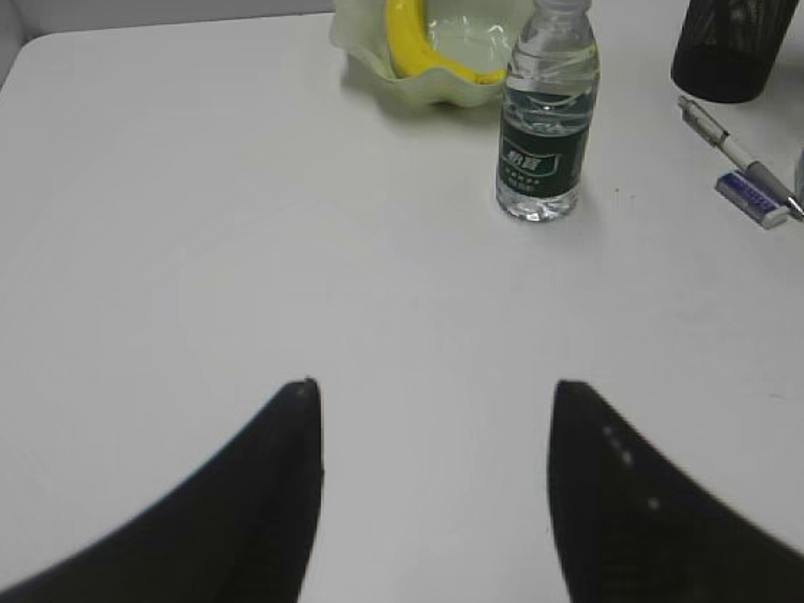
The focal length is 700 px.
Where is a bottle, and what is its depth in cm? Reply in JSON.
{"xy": [553, 70], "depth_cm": 40.9}
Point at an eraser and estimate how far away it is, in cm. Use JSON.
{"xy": [735, 188], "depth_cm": 50.5}
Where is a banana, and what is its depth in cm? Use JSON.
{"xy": [413, 53], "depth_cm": 57.8}
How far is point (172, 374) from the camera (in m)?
0.412
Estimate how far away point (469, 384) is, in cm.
40.4
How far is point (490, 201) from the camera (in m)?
0.511
